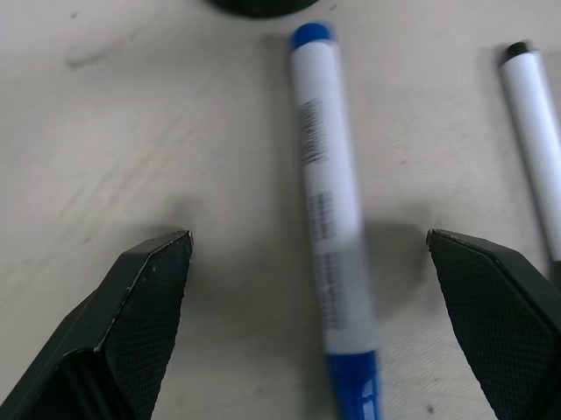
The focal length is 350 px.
> From the camera, how far is the blue marker @ (x=329, y=219)? A rough figure will do.
100 millimetres
> Could you estimate how far the spot at (x=555, y=104) is from the camera? A rough figure will do.
115 millimetres
> Tell me how far into the scene the spot at (x=102, y=227) sits, measured from the camera. A rough figure will do.
108 millimetres
> What's the depth of the spot at (x=415, y=332) in this frame? A rough figure will do.
99 millimetres
